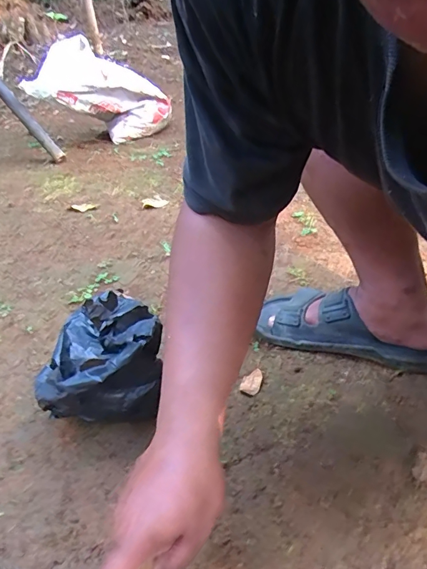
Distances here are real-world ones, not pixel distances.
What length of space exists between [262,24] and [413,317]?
0.459m

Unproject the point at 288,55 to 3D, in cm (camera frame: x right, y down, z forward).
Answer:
(4.1, -12.6, 23.3)

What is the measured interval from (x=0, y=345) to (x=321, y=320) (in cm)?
54.5

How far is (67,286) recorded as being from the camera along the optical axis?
888 millimetres

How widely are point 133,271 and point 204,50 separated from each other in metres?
0.660

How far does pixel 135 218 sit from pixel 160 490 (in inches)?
34.63

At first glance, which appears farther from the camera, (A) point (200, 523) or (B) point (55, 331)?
(B) point (55, 331)

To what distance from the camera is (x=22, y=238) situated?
3.565 ft

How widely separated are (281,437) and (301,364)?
133mm

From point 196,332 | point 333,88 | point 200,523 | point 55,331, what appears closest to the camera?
point 333,88

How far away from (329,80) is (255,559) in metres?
0.426

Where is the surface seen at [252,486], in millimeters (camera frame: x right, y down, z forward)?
(44, 227, 478)

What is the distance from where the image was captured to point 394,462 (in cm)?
48.9

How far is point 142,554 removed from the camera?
1.005 feet

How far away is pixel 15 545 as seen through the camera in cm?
45.1

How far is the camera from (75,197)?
1.287 m

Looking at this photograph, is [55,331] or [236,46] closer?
[236,46]

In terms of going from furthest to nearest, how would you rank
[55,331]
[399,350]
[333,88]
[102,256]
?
[102,256]
[55,331]
[399,350]
[333,88]

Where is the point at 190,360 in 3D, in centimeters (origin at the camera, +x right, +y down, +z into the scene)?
(-1.9, 6.5, 36.3)

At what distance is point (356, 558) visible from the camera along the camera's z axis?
0.410m

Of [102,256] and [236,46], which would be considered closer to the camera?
[236,46]

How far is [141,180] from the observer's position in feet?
4.318

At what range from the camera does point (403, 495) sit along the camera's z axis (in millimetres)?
458
